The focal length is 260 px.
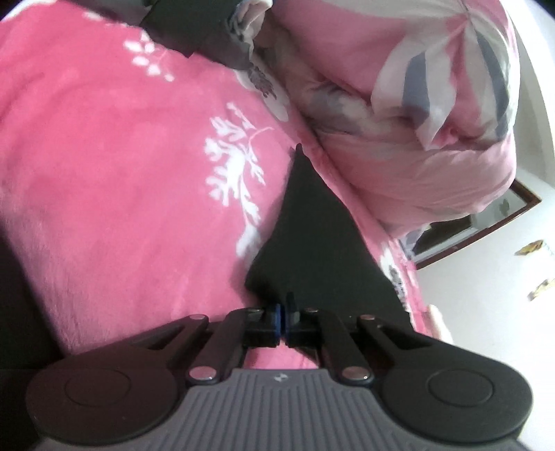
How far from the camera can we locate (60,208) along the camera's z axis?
74mm

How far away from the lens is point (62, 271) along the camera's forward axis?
6.8 centimetres

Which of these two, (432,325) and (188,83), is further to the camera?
(432,325)

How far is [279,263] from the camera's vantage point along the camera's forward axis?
0.563ft

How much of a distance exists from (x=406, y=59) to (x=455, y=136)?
18.5 centimetres

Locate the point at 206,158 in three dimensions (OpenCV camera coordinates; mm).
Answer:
(-46, -50, 157)

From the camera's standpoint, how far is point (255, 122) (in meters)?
0.272

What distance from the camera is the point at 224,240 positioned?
14.4 cm

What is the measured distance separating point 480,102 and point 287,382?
0.504 meters

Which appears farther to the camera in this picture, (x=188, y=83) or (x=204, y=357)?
(x=188, y=83)

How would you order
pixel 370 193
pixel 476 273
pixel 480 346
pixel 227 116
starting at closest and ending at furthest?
pixel 227 116 < pixel 370 193 < pixel 480 346 < pixel 476 273

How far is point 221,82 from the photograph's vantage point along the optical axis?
0.241 meters

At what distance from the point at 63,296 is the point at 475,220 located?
3.852 m

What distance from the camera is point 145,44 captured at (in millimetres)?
145

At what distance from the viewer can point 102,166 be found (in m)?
0.093

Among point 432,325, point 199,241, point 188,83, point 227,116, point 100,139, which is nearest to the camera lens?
point 100,139

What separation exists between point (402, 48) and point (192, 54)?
0.346 meters

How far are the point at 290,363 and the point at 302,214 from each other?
5.50 inches

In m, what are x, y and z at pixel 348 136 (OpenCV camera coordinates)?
(0.140, -0.203, 0.483)

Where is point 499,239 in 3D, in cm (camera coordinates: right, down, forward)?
(199.7, 2.1, 171.3)

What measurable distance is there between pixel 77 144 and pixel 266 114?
291 millimetres

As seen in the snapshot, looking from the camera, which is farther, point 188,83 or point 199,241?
point 188,83

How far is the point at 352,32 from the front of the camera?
0.329 m
